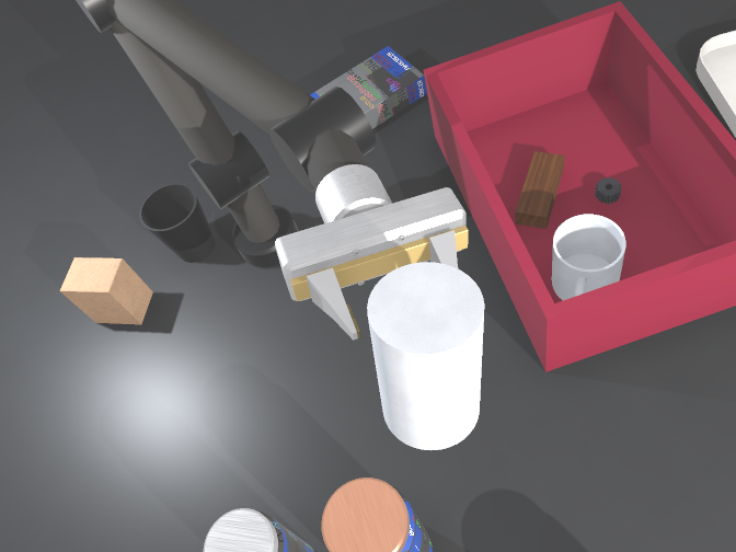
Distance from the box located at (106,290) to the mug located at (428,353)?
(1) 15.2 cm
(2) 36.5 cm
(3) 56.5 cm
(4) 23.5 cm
3
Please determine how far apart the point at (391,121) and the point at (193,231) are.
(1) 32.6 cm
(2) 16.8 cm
1
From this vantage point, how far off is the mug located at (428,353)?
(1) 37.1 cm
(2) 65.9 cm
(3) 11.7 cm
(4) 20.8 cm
1
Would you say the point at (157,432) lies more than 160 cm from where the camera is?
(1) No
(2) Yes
1
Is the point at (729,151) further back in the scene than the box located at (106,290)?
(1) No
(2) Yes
1
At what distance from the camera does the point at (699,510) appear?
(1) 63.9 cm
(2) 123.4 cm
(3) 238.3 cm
1
